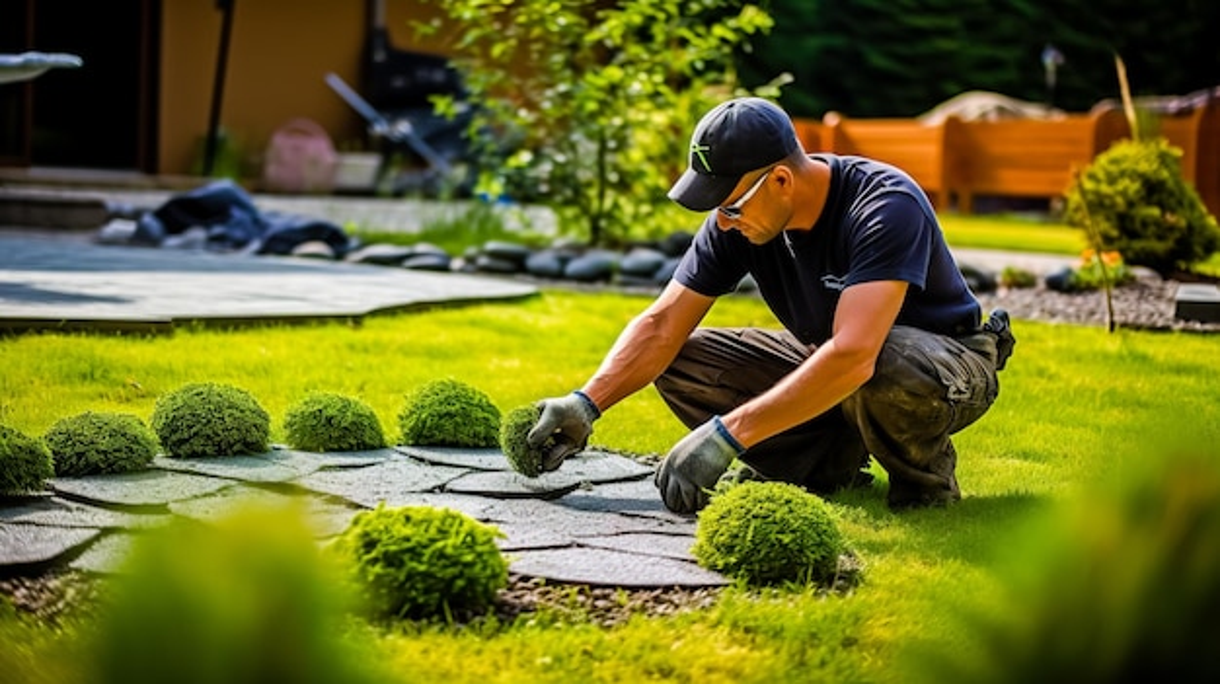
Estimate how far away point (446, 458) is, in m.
4.76
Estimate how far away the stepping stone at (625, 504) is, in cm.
431.2
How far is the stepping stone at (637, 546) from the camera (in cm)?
381.6
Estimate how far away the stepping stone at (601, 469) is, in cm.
473.0
